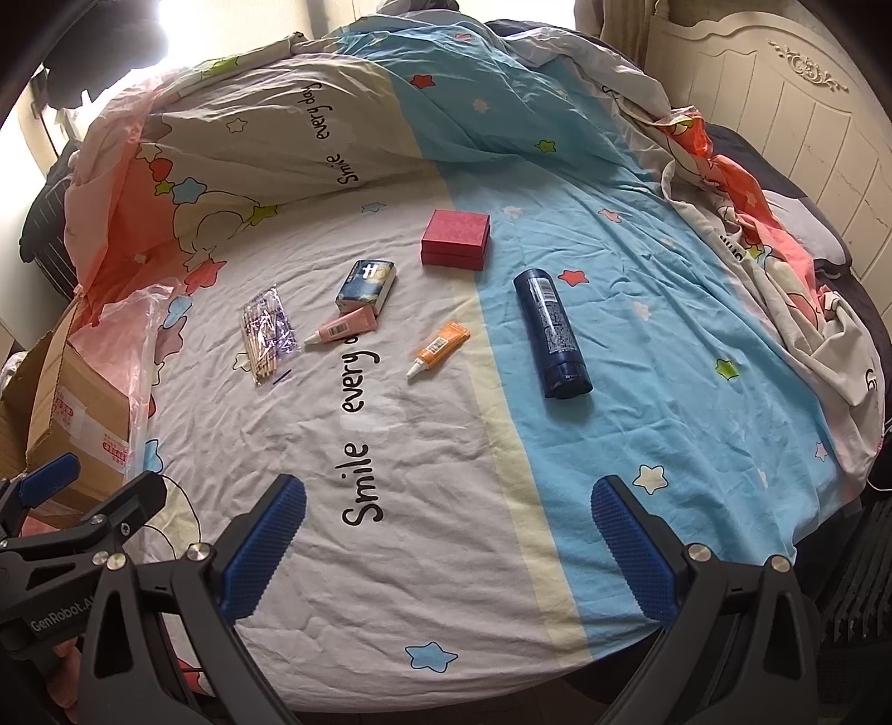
**Question:** To touch the dark blue bottle near [562, 371] and then the pink tube, should the gripper travel to the right or left?
**Answer:** Left.

**Question:** Which way could the dark blue bottle near [562, 371] slide in the image and risk hitting the pink tube, left or right?
**Answer:** Left.

